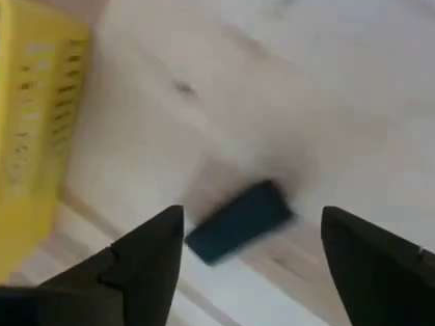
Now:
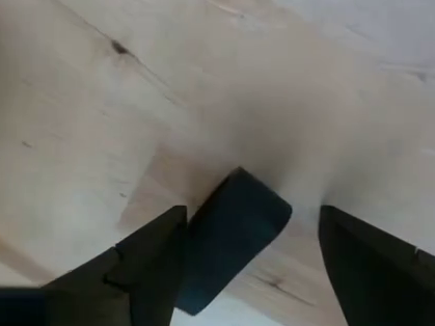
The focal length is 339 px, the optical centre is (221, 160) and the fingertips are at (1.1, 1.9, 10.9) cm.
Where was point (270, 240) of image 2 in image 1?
[279, 230]
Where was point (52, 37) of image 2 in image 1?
[144, 79]
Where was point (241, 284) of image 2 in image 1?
[253, 258]
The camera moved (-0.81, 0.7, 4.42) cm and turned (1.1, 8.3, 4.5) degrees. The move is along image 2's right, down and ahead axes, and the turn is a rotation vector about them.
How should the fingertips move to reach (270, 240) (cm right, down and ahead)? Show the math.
In image 1: (279, 230)
Lens distortion: small
Without the rotation = (279, 230) rotated by (-1.1, -8.3, -4.5) degrees = (235, 233)
Parallax in x = 235 - 270 = -35 px
Pixels from centre = 235 - 221 = 14 px
Depth = (focal length · move right - pixels from centre · move ahead) / parallax = (339 · (-0.81) - 14 · 4.42) / (-35) = (-274.59 - 61.88) / (-35) = -336.47 / (-35) = 9.6 cm
Right of the camera = (x - centre x) · depth / focal length = (270 - 221) · 9.6 / 339 = 1.4 cm
Down from the camera = (y - centre y) · depth / focal length = (240 - 160) · 9.6 / 339 = 2.3 cm
Offset = (right, down, depth) - fingertips = (1.4, 2.3, 9.6) - (1.1, 1.9, 10.9) = (0.3, 0.4, -1.3) cm
Is that point where the fingertips would close? yes
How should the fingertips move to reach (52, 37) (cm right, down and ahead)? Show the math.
In image 1: (144, 79)
Lens distortion: small
Without the rotation = (144, 79) rotated by (-1.1, -8.3, -4.5) degrees = (84, 91)
Parallax in y = 91 - 37 = 54 px
Pixels from centre = 91 - 160 = -69 px
Depth = (focal length · move down - pixels from centre · move ahead) / parallax = (339 · 0.7 - (-69) · 4.42) / 54 = (237.3 - (-304.98)) / 54 = 542.28 / 54 = 10.0 cm
Right of the camera = (x - centre x) · depth / focal length = (52 - 221) · 10.0 / 339 = -5.0 cm
Down from the camera = (y - centre y) · depth / focal length = (37 - 160) · 10.0 / 339 = -3.6 cm
Offset = (right, down, depth) - fingertips = (-5.0, -3.6, 10.0) - (1.1, 1.9, 10.9) = (-6.1, -5.5, -0.9) cm
Is that point where the fingertips would close? no
